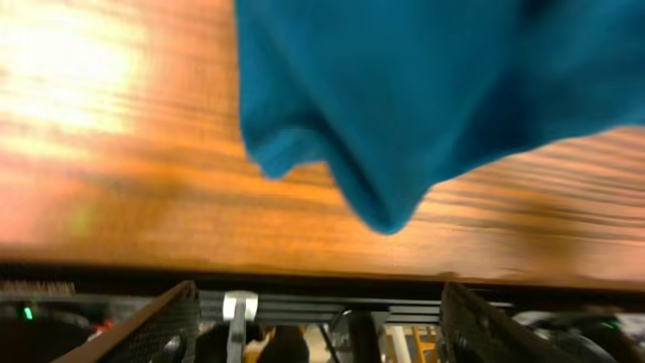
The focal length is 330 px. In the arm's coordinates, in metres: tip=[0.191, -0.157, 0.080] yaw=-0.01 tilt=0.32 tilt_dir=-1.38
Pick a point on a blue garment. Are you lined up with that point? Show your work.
Blue garment: at (404, 90)
Going straight down, the gripper lands at: (310, 134)
Gap right in the image ≈ 0.043 m
Gap up in the image ≈ 0.019 m
Image right, in the arm's axes = (cos(yaw), sin(yaw)) = (cos(-0.01), sin(-0.01)) = (1.000, -0.010)
Image up, in the arm's axes = (-sin(yaw), cos(yaw)) = (0.010, 1.000)
Move = gap right * image right + gap up * image up = 0.043 * (1.000, -0.010) + 0.019 * (0.010, 1.000) = (0.043, 0.019) m
Goal = tip + move = (0.191, -0.157) + (0.043, 0.019) = (0.234, -0.138) m
Length of the move = sqrt(0.043^2 + 0.019^2) = 0.047 m
Lined up (within 0.02 m)? 0.047 >= 0.02, so no
